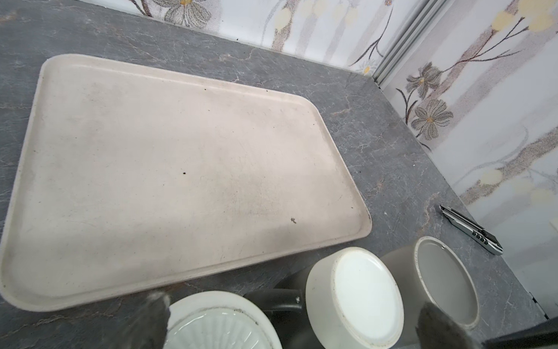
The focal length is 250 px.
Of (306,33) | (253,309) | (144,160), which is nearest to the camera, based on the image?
(253,309)

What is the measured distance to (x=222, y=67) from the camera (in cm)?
44.2

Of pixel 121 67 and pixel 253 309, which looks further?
pixel 121 67

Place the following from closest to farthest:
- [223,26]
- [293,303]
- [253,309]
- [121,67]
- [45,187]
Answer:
[253,309]
[293,303]
[45,187]
[121,67]
[223,26]

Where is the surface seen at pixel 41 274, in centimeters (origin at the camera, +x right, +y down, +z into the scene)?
(-17.4, 6.9, 19.6)

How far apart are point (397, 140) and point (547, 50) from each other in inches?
13.05

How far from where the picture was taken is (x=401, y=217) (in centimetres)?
42.4

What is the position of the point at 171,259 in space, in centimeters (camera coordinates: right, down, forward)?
(-9.7, 7.2, 23.7)

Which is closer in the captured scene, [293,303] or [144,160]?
[293,303]

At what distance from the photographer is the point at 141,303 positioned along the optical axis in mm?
214

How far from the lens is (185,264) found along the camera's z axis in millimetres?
240

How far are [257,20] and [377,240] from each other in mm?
481

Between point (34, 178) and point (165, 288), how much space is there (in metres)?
0.143

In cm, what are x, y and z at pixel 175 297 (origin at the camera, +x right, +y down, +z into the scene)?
(-8.9, 10.0, 22.6)

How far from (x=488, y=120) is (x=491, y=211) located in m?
0.205

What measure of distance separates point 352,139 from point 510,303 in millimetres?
385

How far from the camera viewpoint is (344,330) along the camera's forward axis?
0.166 metres

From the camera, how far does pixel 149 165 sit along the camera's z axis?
0.279m

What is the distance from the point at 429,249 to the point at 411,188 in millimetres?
294

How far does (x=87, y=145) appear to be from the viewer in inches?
10.35

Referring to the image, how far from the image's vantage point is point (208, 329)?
0.477ft

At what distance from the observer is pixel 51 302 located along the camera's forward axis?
0.187 metres

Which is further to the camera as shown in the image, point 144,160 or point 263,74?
point 263,74
